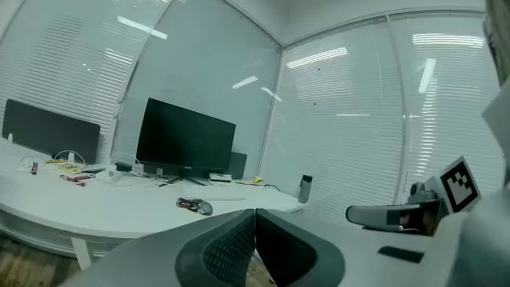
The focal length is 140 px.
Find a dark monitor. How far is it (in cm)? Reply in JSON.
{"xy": [187, 139], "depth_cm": 81.1}
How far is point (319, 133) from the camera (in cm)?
105.4
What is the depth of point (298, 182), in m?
1.11
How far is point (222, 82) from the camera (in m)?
1.10
